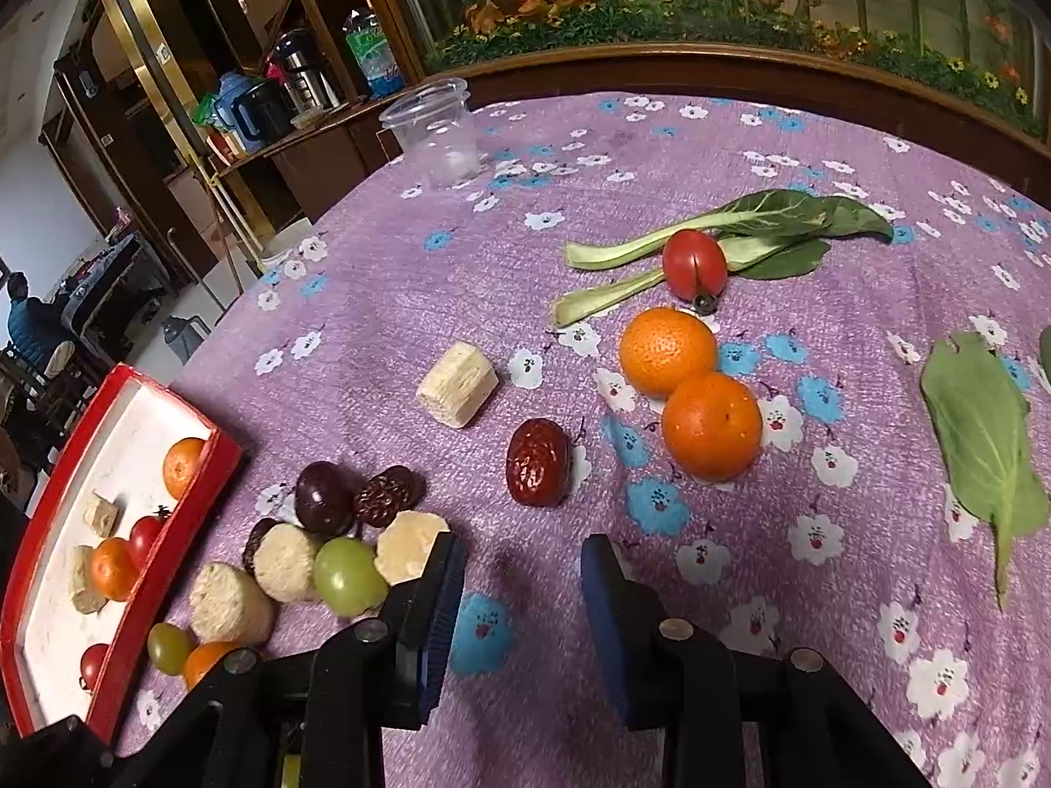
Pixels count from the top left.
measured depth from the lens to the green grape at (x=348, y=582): 13.4 cm.
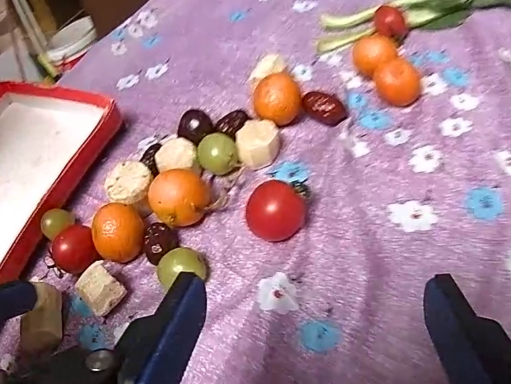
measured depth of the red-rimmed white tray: 30.1 cm.
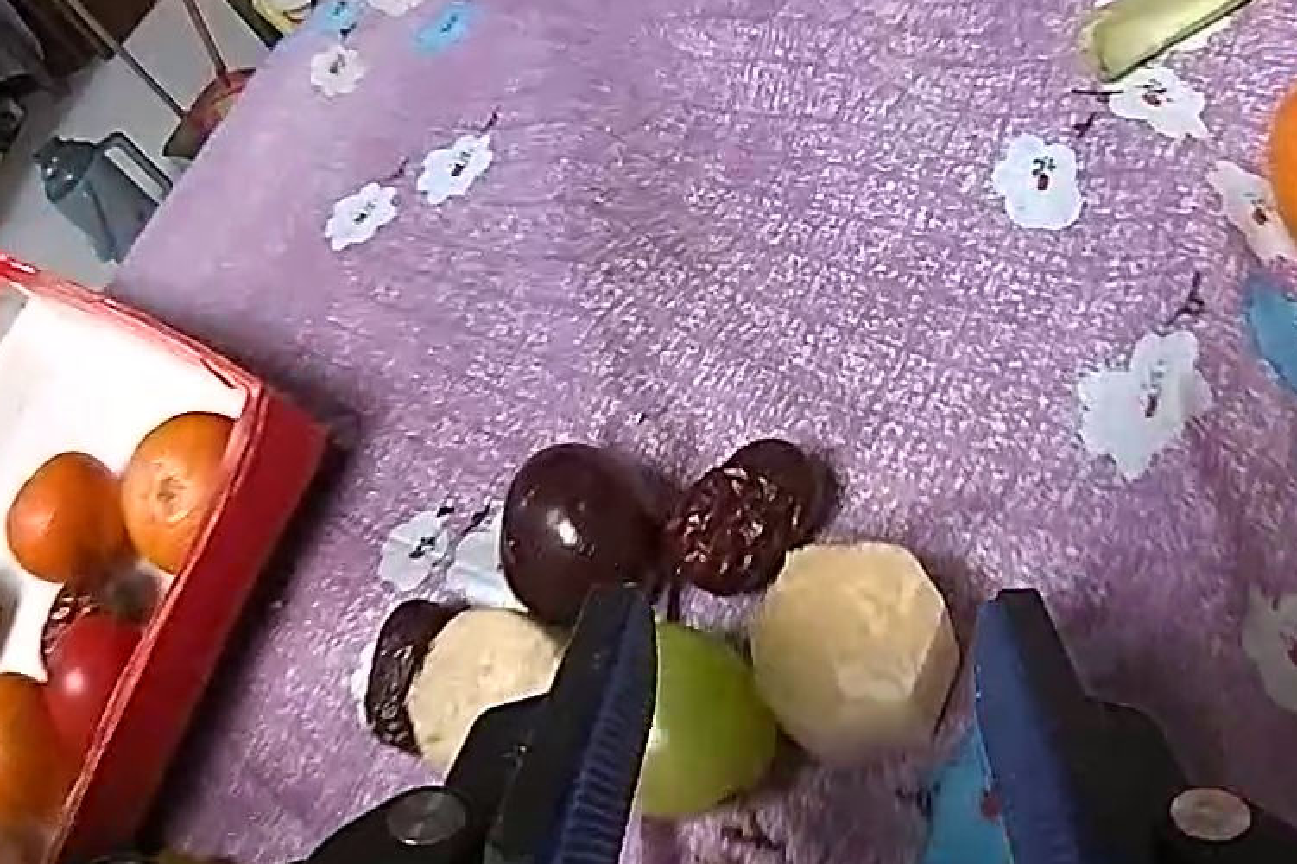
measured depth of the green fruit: 13.3 cm.
